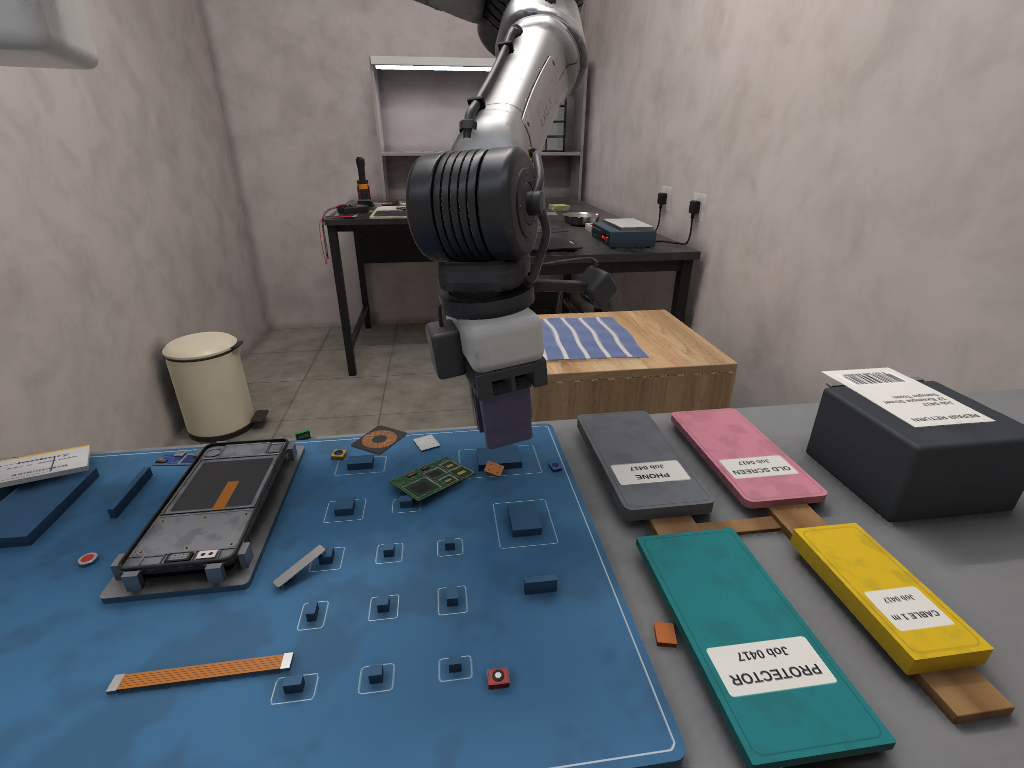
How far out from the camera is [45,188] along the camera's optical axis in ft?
4.692

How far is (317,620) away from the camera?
1.089 ft

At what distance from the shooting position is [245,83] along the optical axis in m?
2.632

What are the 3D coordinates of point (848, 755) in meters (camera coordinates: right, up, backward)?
(0.169, -0.186, -0.259)

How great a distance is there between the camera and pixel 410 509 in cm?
43.1

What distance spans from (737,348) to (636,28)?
1.444m

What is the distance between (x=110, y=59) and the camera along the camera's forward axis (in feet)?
5.764

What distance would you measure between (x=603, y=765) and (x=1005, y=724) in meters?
0.226

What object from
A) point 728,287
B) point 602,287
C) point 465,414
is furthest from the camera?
point 465,414

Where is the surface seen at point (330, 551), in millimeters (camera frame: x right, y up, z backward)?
(-133, -123, -378)

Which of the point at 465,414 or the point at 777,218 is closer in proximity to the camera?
the point at 777,218

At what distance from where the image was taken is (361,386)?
2454 mm

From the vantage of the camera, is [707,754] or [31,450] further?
[31,450]

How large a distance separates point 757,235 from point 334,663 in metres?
1.404

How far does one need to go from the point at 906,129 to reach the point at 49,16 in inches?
47.30

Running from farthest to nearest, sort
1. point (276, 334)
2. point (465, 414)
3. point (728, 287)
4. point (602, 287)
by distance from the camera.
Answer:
point (276, 334), point (465, 414), point (728, 287), point (602, 287)

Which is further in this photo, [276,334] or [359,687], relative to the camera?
[276,334]

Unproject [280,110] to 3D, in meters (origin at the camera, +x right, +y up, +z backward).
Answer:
(-1.212, 1.432, -2.702)

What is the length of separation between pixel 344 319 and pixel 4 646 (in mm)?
2224

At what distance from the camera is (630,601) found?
35.6 cm

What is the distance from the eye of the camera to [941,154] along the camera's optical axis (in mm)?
852

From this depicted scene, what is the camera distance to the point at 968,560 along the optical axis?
391 mm

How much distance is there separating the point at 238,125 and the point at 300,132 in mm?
308
